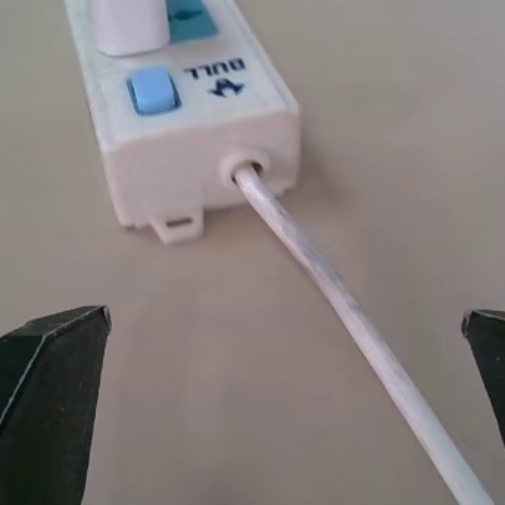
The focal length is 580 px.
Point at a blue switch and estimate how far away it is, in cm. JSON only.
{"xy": [150, 90], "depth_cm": 16.8}
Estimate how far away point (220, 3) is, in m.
0.207
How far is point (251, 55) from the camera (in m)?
0.186
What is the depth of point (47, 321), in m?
0.091
